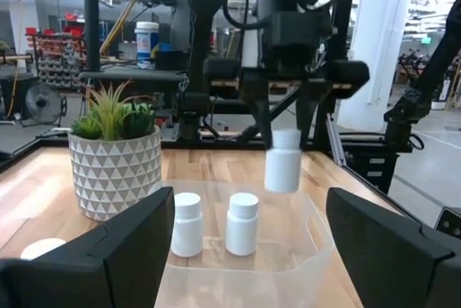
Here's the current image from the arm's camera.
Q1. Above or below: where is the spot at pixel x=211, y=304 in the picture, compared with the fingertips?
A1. below

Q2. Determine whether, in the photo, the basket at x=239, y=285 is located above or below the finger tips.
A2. below

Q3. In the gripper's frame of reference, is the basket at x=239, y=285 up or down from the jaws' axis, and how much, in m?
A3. 0.148 down

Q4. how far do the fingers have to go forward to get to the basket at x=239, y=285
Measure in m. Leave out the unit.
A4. 0.107

